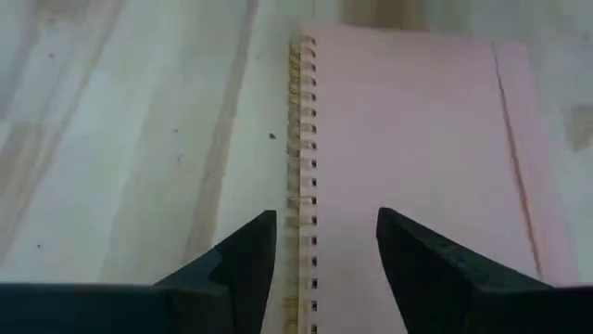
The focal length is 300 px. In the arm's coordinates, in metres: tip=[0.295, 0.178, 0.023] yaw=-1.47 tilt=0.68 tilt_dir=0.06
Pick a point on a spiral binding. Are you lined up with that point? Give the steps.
Spiral binding: at (298, 231)
Spot straight below the gripper: (319, 230)
Error right in the picture ≈ -0.009 m
Error up in the picture ≈ 0.000 m
Picture right, in the arm's axes = (cos(yaw), sin(yaw)) = (cos(-1.47), sin(-1.47)) = (0.101, -0.995)
Picture up, in the arm's axes = (-sin(yaw), cos(yaw)) = (0.995, 0.101)
Move = error right · picture right + error up · picture up = -0.009 · (0.101, -0.995) + 0.000 · (0.995, 0.101) = (-0.001, 0.009) m
New position = tip + move = (0.295, 0.178) + (-0.001, 0.009) = (0.294, 0.187) m
Length of the move = √((-0.001)² + 0.009²) = 0.009 m
Lined up (within 0.02 m)? 0.009 < 0.02, so yes
